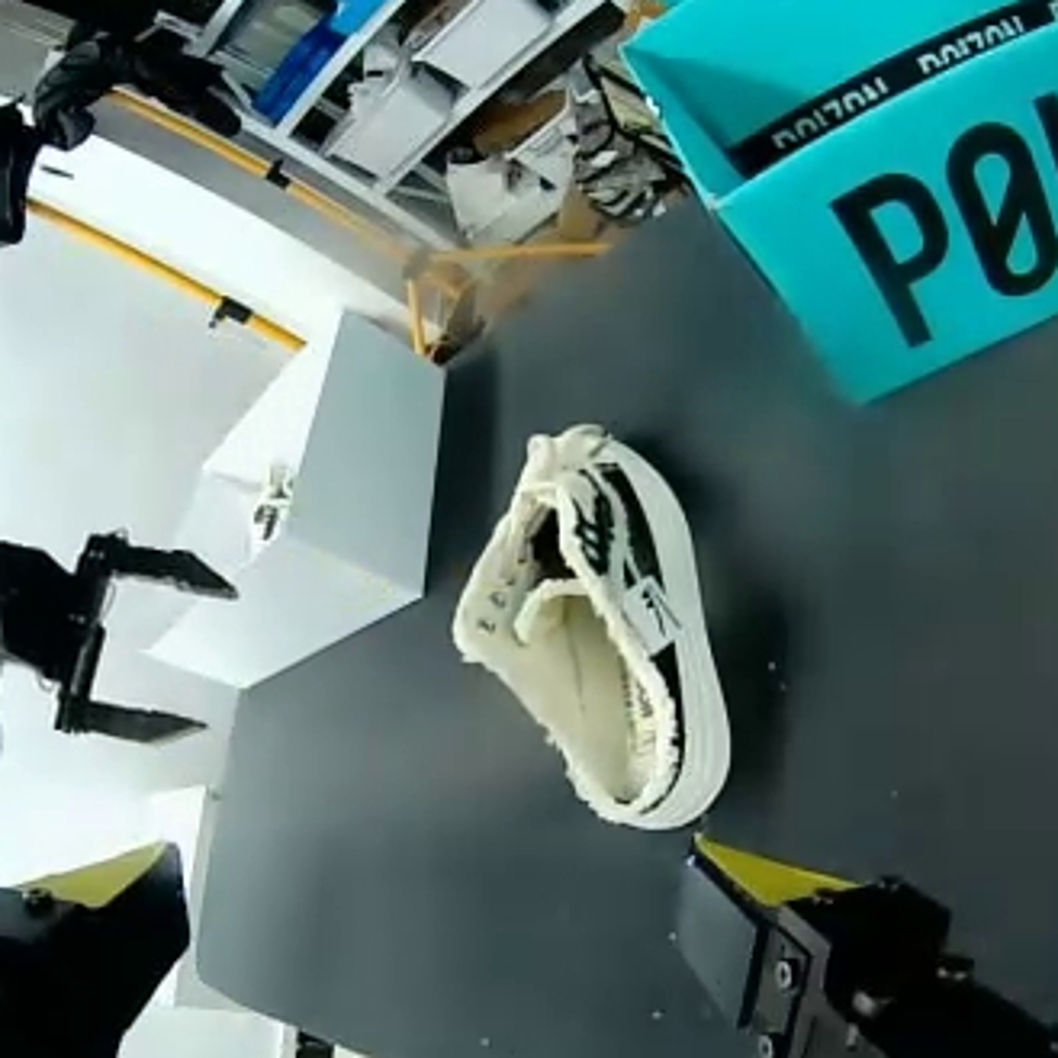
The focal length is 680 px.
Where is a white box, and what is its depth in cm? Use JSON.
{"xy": [480, 36], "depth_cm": 149.3}
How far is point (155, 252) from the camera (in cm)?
202.5
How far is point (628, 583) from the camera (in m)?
0.322
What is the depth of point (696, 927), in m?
0.096
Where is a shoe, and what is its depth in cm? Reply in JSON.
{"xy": [615, 583], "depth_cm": 31.4}
